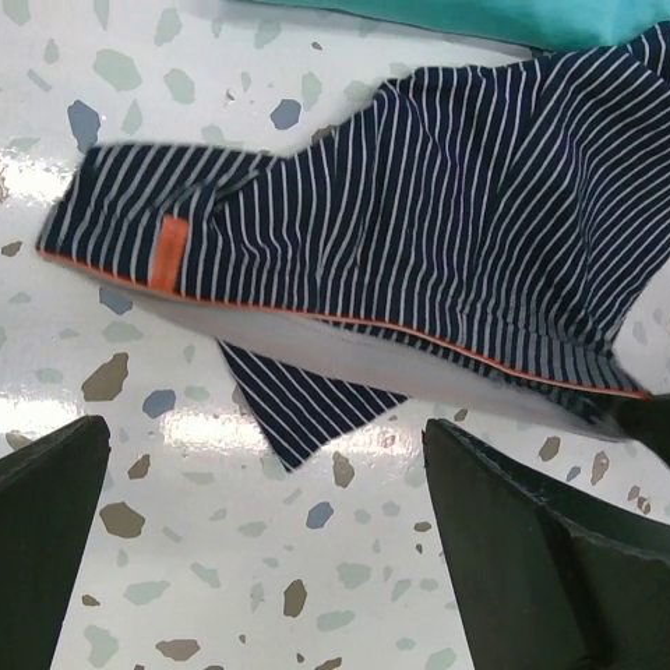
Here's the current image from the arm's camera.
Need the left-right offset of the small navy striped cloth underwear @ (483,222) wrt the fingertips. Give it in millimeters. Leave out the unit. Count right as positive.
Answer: 104
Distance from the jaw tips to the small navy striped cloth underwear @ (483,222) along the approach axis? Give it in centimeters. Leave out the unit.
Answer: 14.4
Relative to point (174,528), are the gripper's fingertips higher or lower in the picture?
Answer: higher
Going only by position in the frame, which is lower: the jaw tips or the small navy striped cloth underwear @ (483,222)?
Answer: the jaw tips
